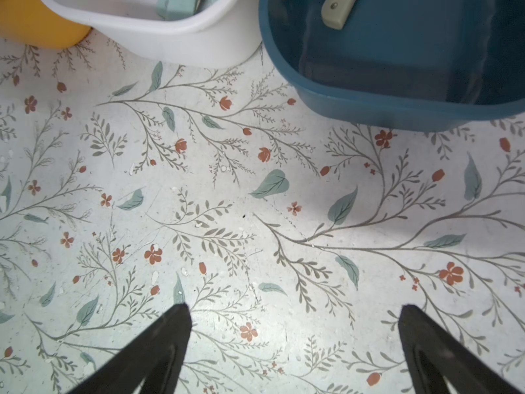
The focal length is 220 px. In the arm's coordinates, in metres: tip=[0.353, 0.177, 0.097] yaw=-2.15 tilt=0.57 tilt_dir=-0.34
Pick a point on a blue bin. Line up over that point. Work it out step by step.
Blue bin: pixel (423, 64)
Going straight down, the gripper lands at: (311, 269)
Error right in the image ~ 0.086 m
Error up in the image ~ 0.150 m
Image right, in the arm's axes = (cos(yaw), sin(yaw)) = (cos(-2.15), sin(-2.15)) = (-0.547, -0.837)
Image up, in the arm's axes = (-sin(yaw), cos(yaw)) = (0.837, -0.547)
Move = error right * image right + error up * image up = 0.086 * (-0.547, -0.837) + 0.150 * (0.837, -0.547) = (0.079, -0.154) m
New position = tip + move = (0.353, 0.177) + (0.079, -0.154) = (0.432, 0.023) m
Distance to move = sqrt(0.079**2 + (-0.154)**2) = 0.173 m
Lined up already (within 0.02 m)? 0.173 >= 0.02, so no
